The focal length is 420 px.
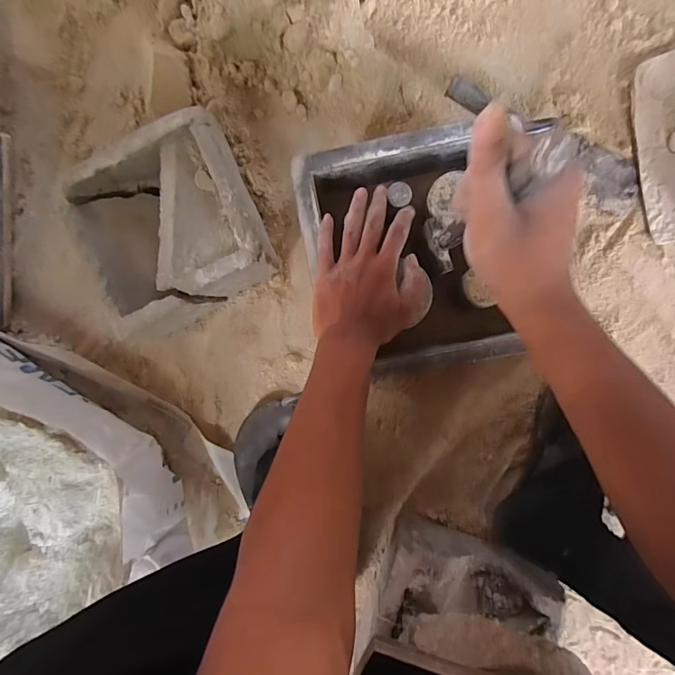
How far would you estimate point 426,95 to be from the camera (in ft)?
1.78

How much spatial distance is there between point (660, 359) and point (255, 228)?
538 millimetres

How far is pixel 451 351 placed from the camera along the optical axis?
43.9 centimetres

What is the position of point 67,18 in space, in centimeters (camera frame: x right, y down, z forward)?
(-36.4, -43.1, 57.0)

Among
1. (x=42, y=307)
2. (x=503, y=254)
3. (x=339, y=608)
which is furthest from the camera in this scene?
(x=42, y=307)

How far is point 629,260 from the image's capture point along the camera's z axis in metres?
0.53

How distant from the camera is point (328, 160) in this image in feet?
1.43

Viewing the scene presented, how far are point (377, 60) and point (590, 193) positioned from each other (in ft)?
1.02

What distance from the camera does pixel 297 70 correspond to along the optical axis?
0.54 meters

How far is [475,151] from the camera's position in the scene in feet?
0.78

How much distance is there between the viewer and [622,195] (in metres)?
0.53

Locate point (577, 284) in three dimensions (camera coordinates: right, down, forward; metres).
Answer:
(0.311, -0.069, 0.550)

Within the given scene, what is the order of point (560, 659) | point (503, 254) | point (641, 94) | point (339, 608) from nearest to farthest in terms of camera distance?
point (339, 608) → point (503, 254) → point (560, 659) → point (641, 94)

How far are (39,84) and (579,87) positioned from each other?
71.2cm

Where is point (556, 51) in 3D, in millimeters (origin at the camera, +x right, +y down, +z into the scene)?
(273, -356, 528)

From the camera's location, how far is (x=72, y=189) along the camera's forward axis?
490 millimetres

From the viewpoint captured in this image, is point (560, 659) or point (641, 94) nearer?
point (560, 659)

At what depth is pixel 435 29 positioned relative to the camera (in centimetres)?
53.3

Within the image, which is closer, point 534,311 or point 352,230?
point 534,311

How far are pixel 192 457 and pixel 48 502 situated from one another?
0.17 meters

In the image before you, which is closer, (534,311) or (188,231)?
(534,311)

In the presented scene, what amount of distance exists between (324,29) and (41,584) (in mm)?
798

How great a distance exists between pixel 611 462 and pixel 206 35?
621mm
